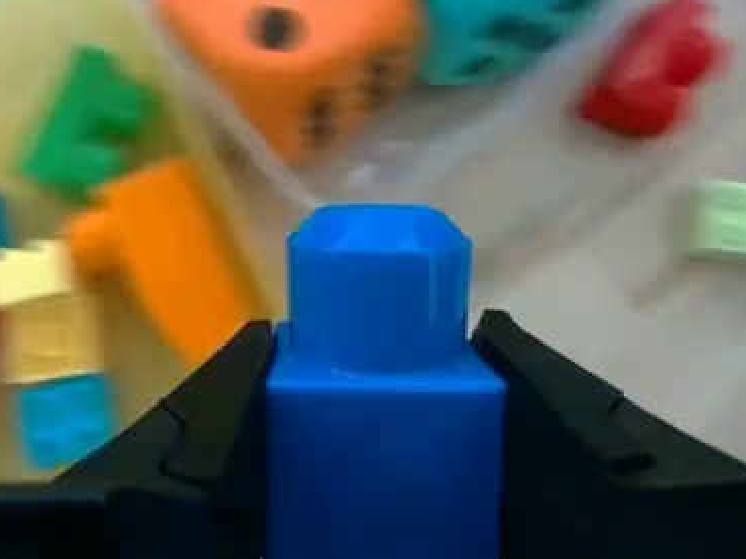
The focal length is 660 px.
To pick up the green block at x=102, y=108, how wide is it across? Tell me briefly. Around 3.4 cm, I'd say.
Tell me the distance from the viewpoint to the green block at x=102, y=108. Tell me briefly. Estimated at 28.2 cm.
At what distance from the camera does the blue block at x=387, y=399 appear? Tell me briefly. 8.2 cm from the camera.
